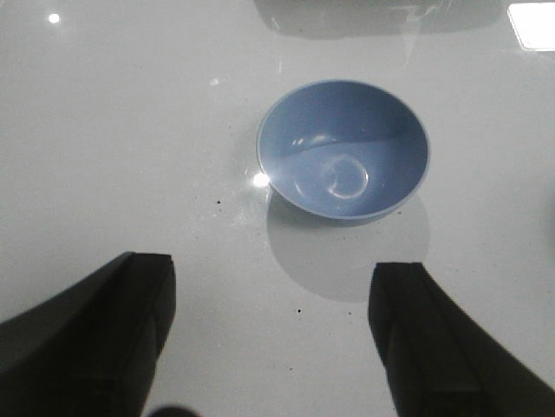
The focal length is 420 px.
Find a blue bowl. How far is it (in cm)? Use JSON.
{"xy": [342, 147], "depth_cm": 39.0}
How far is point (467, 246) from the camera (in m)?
0.345
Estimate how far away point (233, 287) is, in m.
0.336
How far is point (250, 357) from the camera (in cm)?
31.1
